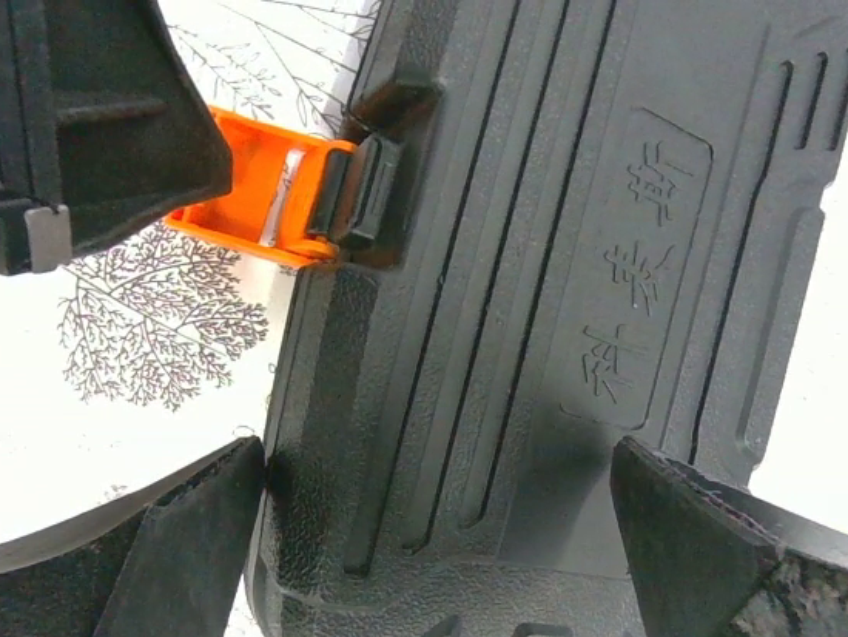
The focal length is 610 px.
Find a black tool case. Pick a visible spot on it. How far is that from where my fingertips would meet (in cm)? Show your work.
Where the fingertips would meet: pixel (435, 452), depth ~ 14.9 cm
Black tool case: pixel (582, 276), depth ~ 14.3 cm
Forward = object depth - fingertip depth = 14.3 - 14.9 = -0.6 cm
Right of the fingertips ~ 3.5 cm
Down from the fingertips ~ -4.2 cm
Total distance = sqrt(forward**2 + right**2 + down**2) = sqrt((-0.6)**2 + 3.5**2 + (-4.2)**2) = 5.5 cm
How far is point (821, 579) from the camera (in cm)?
6.7
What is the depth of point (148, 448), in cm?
17.7
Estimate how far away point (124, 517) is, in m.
0.092
